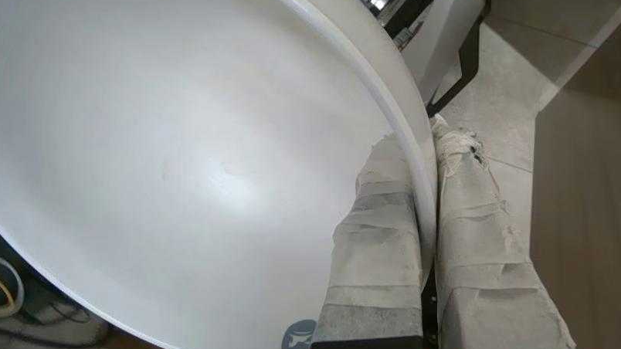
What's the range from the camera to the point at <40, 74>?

Approximately 7.6 in.

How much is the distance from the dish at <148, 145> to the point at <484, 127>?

~40.7 in

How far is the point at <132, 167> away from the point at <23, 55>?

About 2.3 in.

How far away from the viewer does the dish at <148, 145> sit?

Maybe 8.6 in.

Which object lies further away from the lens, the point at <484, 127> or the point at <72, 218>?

The point at <484, 127> lies farther out.

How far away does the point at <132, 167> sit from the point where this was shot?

Somewhere near 8.7 in.

